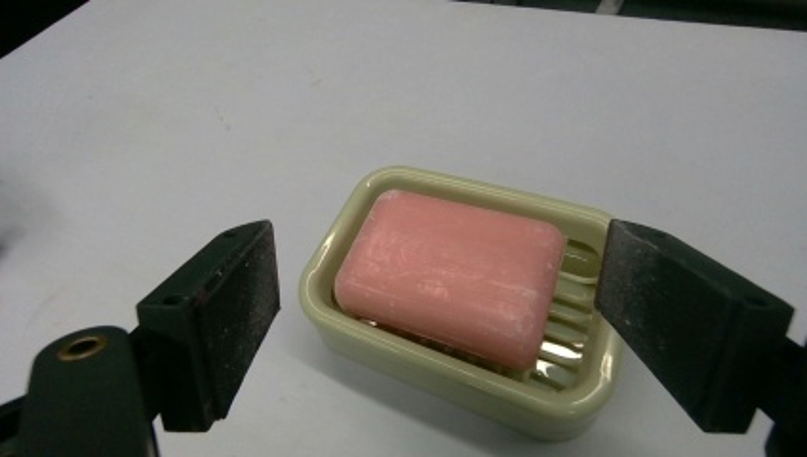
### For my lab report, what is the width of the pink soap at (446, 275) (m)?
About 0.052 meters, judging by the image.

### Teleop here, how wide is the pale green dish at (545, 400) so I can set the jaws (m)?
About 0.120 meters.

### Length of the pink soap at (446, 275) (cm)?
Probably 7.5 centimeters.

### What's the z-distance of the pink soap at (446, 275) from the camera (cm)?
I'd say 14.7 centimeters.

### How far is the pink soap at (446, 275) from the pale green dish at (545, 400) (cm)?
About 5.1 centimeters, straight-line.

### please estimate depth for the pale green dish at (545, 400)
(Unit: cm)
I'd estimate 13.0 centimeters.

